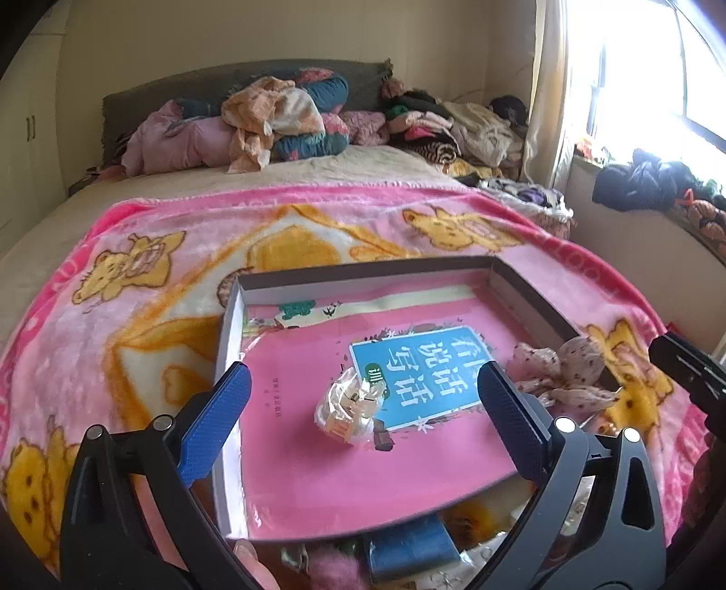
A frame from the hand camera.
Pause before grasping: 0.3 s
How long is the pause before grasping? The pause before grasping is 0.3 s.
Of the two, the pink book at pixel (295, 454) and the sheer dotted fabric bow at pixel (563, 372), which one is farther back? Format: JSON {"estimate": "sheer dotted fabric bow"}
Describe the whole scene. A shallow box holding a pink book or card, a crumpled clear item and a dotted bow sits on a bed with a pink and yellow cartoon blanket. Behind it, bedding and clothes are piled near the headboard, and a bright window is on the right. Black gripper fingers reach in from the bottom of the view.
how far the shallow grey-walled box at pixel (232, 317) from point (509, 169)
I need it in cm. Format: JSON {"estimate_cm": 179.9}
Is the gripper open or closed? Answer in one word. Open
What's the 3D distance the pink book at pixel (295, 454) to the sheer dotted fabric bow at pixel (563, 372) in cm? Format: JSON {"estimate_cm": 22.0}
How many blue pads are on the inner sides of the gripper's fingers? Two pads
